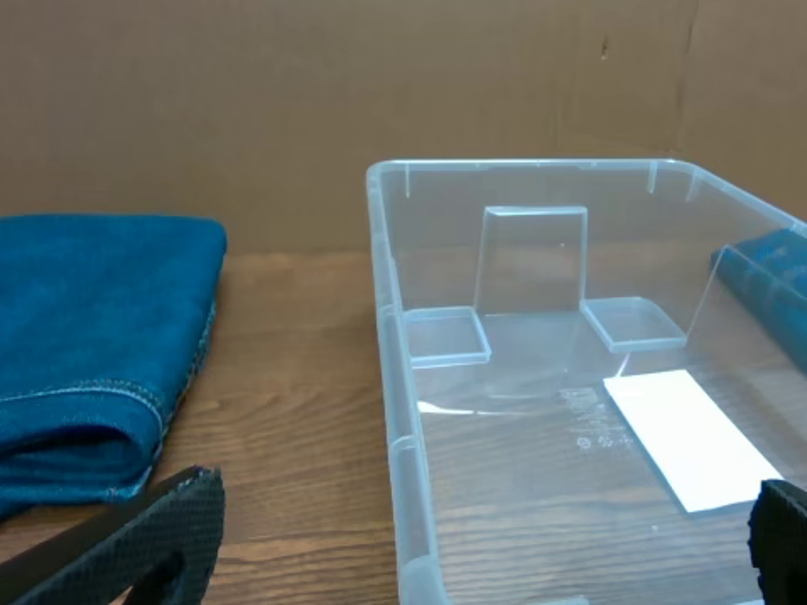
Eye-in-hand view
The distance separating the denim from the fingertips is 16.1 inches.
Distance from the claw tips to the white label is estimated at 11.5 inches.
Right now, the container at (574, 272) is 15.9 inches from the gripper tips.
